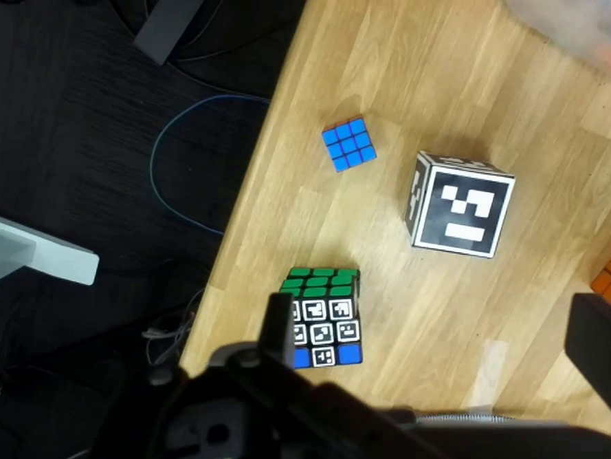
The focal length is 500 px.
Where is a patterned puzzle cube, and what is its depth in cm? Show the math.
Position in the image: (325, 287)
Edges: (319, 268), (322, 366)
Span in the image = √((322 - 319)² + (366 - 268)²) = 98 px
True span ≈ 7.4 cm
Depth = focal length · true span / span in the image = 500 · 7.4 / 98 = 37.8 cm
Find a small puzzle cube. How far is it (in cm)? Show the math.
Position in the image: (346, 136)
Edges: (341, 123), (357, 165)
Span in the image = √((357 - 341)² + (165 - 123)²) = 45 px
True span ≈ 2.9 cm
Depth = focal length · true span / span in the image = 500 · 2.9 / 45 = 32.2 cm
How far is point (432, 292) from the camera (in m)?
0.405
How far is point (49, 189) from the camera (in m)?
1.142
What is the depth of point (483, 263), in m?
0.396
